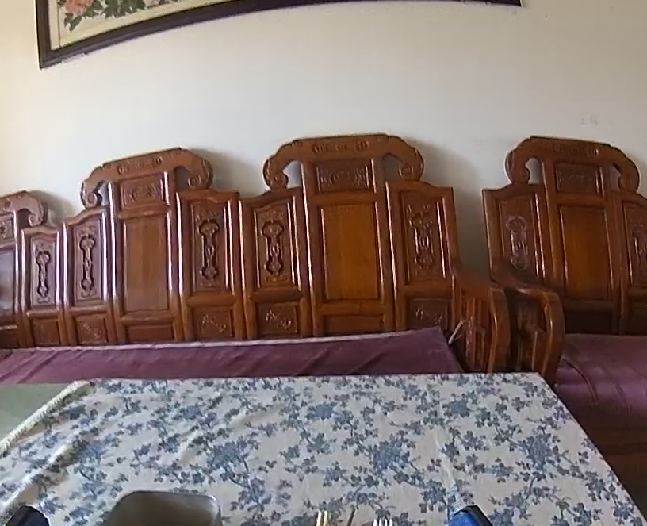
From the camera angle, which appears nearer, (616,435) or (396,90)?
(616,435)

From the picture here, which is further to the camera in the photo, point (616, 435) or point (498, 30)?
point (498, 30)

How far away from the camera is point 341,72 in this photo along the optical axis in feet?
5.28

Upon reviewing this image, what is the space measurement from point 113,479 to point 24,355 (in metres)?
1.28

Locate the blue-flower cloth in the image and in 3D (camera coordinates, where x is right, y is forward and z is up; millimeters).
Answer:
[331,444], at (15, 681, -263)

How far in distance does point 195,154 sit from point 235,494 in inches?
52.64

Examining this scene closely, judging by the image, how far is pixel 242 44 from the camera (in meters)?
1.62

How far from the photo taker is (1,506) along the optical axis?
1.655 ft

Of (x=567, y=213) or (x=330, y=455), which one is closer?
(x=330, y=455)

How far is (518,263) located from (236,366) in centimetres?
96.1

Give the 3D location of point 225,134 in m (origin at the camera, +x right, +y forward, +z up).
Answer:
(-0.328, 1.670, 0.464)

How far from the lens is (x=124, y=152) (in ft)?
5.61

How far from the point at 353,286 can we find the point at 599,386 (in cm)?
82.9

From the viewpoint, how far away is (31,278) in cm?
171.4

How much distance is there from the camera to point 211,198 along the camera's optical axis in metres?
1.65

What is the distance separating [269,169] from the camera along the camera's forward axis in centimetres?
163.1

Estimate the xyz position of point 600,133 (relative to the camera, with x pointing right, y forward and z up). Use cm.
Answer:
(100.5, 153.4, 52.0)

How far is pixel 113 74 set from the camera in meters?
1.67
